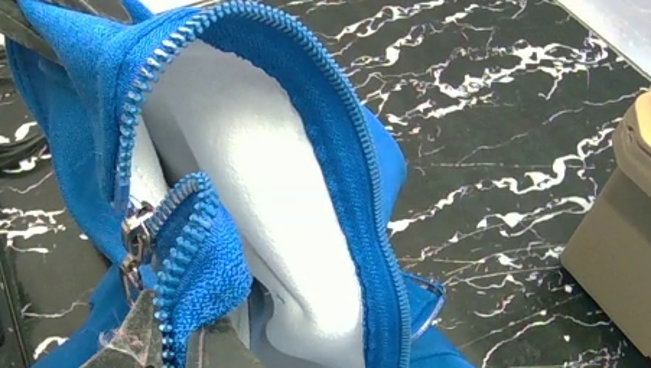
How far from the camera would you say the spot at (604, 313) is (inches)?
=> Approx. 22.4 inches.
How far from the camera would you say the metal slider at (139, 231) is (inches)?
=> Approx. 4.9 inches.
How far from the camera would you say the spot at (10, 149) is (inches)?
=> Approx. 23.9 inches.
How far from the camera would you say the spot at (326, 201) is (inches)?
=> Approx. 6.4 inches.
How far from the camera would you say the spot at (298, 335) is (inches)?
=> Approx. 6.3 inches.
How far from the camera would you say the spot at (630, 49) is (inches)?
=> Approx. 31.1 inches.
